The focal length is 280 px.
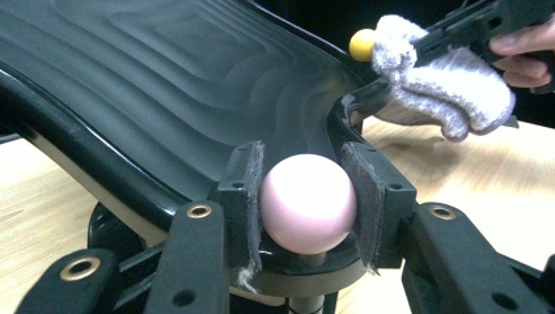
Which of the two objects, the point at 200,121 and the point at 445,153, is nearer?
the point at 200,121

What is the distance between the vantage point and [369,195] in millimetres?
80

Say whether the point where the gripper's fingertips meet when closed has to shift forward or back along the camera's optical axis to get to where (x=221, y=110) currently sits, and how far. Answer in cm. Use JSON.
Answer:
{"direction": "forward", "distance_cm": 8.2}

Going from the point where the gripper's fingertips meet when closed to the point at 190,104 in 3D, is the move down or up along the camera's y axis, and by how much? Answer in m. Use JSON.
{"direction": "up", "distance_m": 0.041}

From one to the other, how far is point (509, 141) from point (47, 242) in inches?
20.93

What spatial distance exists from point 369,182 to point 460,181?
0.28m

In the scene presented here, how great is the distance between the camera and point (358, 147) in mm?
100

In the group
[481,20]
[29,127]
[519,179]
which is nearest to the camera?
[29,127]

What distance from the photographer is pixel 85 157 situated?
12.6 cm

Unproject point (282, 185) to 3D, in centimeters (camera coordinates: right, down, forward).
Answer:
(0.2, 0.9, 8.7)

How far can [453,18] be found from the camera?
0.27 metres

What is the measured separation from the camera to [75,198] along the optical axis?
0.29 m

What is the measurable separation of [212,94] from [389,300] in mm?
188

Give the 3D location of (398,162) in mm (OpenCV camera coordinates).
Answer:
(145, 7, 335)

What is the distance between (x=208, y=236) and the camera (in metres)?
0.06

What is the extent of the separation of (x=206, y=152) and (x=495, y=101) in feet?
0.82

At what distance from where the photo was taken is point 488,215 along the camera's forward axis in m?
0.26

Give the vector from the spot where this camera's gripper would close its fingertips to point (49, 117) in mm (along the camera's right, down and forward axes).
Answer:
(-116, -25, 18)

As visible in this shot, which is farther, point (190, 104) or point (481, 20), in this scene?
point (481, 20)

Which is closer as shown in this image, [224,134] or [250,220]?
[250,220]

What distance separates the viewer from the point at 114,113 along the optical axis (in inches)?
6.14

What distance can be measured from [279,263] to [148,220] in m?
0.05

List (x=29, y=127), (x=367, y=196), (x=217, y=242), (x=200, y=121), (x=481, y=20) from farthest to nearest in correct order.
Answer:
(x=481, y=20) → (x=200, y=121) → (x=29, y=127) → (x=367, y=196) → (x=217, y=242)

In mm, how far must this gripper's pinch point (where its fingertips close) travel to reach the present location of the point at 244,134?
83

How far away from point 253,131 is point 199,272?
0.14 metres

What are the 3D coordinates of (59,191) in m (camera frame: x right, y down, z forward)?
(-0.234, 0.038, 0.303)

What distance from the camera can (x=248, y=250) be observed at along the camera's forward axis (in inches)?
3.03
